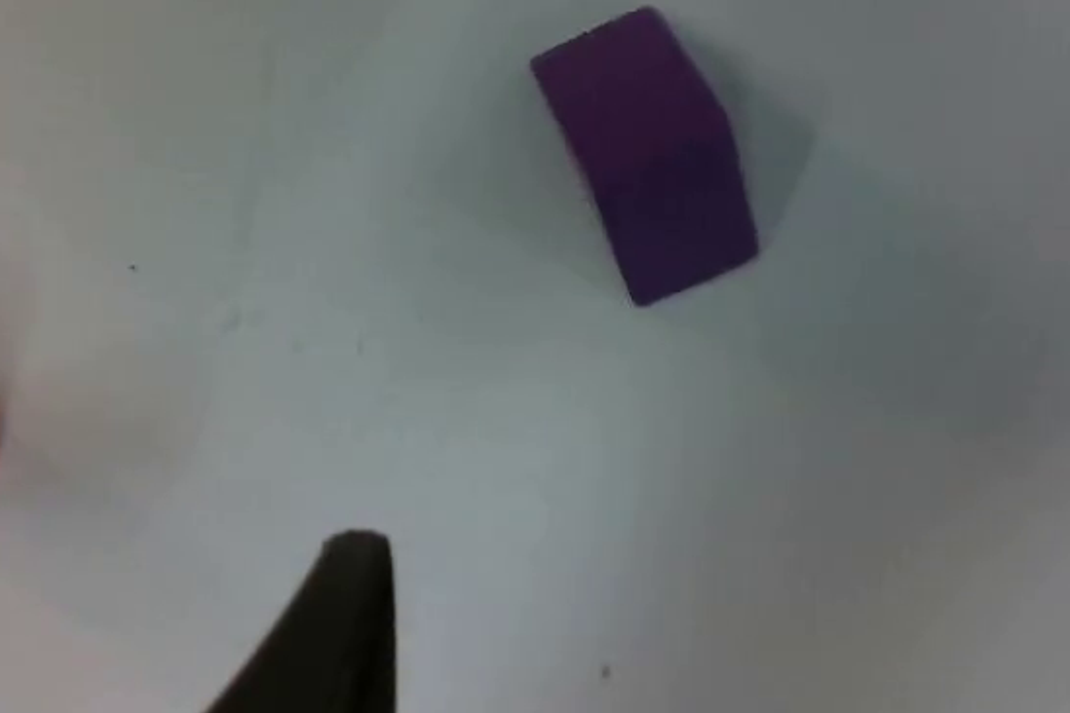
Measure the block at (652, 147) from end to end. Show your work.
Real size: about 5.9 cm
Edge pixels: (600, 25), (710, 279)
Size in the image = sqrt((710 - 600)^2 + (279 - 25)^2) = 277 px
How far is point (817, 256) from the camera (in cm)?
25.9
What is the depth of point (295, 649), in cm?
9.2
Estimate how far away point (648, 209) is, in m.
0.229
